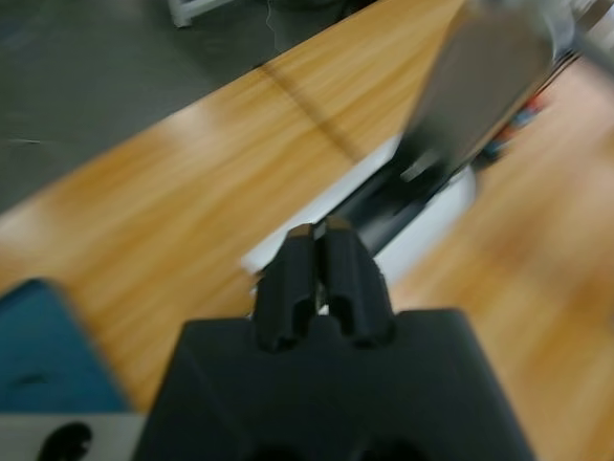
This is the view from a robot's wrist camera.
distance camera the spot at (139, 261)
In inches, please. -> 17.0 in or so.
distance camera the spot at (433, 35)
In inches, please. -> 24.4 in or so.
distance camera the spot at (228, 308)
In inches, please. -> 16.3 in or so.
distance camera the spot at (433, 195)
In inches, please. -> 9.1 in or so.
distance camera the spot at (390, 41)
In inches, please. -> 23.9 in or so.
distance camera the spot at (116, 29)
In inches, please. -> 63.0 in or so.
